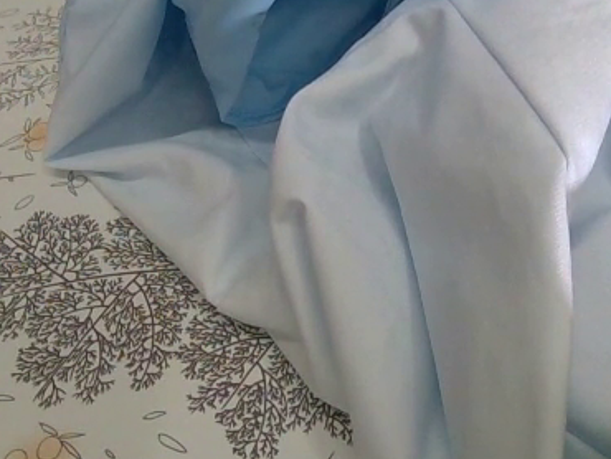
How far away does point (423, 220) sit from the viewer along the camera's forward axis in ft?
0.471

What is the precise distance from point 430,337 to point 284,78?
0.343 ft

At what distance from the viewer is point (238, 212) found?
210mm

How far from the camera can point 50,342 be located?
19.1 cm

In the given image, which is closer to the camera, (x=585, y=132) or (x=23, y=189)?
(x=585, y=132)

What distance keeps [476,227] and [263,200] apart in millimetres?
92

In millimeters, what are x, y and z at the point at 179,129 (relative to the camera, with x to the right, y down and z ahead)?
(-45, -35, 225)

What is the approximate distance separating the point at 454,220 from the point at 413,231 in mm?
12

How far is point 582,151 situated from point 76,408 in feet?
0.469

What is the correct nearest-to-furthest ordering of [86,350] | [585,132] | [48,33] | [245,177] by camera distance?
1. [585,132]
2. [86,350]
3. [245,177]
4. [48,33]

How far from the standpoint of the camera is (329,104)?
6.30 inches

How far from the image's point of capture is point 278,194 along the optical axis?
0.151 m

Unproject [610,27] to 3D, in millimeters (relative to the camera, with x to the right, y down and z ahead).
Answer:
(66, -44, 137)

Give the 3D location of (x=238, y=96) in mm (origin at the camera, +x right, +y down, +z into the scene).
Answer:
(-22, -44, 208)

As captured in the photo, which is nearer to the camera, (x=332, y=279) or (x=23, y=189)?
(x=332, y=279)

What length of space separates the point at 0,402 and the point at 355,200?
0.115m

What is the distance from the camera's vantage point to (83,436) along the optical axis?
172 millimetres

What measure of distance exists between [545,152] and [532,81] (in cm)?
1.7

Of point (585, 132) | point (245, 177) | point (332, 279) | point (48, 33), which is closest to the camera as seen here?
point (585, 132)

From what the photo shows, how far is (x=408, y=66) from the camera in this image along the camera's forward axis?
0.152 meters

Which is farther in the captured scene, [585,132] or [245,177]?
[245,177]

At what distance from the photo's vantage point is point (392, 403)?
0.137 meters

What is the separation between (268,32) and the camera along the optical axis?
0.643 feet
